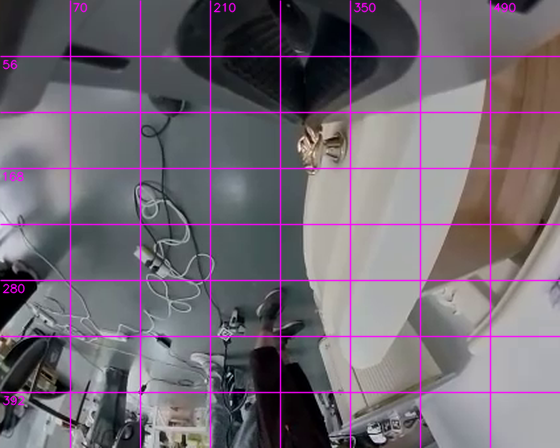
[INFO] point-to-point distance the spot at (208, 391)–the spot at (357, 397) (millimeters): 1552
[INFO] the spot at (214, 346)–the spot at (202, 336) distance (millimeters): 161
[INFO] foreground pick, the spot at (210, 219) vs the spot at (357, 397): spot at (357, 397)
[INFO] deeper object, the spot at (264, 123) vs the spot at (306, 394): spot at (306, 394)
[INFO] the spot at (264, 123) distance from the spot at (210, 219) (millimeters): 475
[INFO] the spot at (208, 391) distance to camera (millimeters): 1453
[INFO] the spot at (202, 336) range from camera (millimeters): 1366
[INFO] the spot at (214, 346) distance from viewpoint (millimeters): 1445
